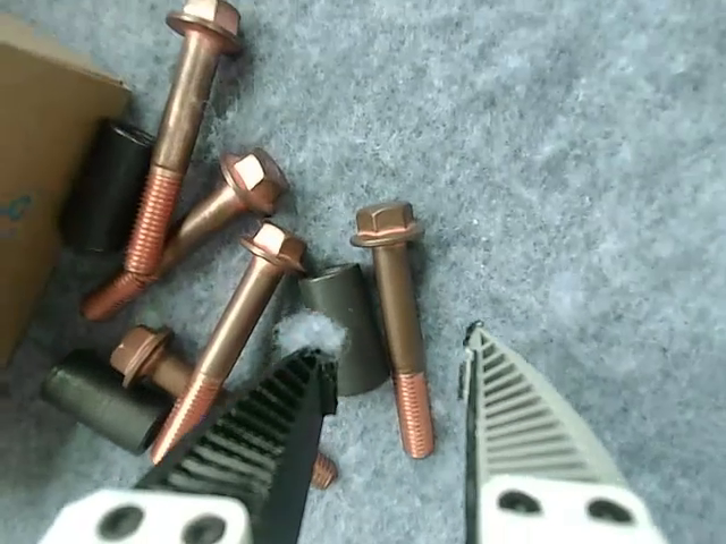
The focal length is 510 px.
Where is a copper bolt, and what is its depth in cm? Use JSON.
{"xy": [391, 283], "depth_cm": 13.8}
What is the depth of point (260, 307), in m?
0.14
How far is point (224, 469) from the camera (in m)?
0.09
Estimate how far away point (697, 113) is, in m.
0.13
